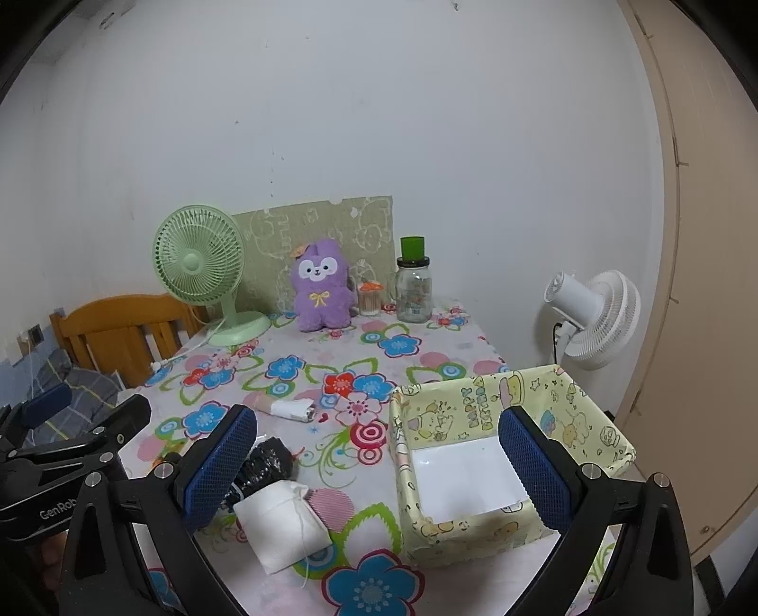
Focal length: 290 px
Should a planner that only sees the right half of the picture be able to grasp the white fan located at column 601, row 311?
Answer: yes
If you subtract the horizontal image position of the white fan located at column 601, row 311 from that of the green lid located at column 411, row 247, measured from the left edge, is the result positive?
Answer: no
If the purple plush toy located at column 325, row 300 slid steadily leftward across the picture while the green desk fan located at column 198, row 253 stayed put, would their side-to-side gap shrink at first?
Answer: yes
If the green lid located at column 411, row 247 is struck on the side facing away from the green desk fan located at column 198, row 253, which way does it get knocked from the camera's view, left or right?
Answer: left
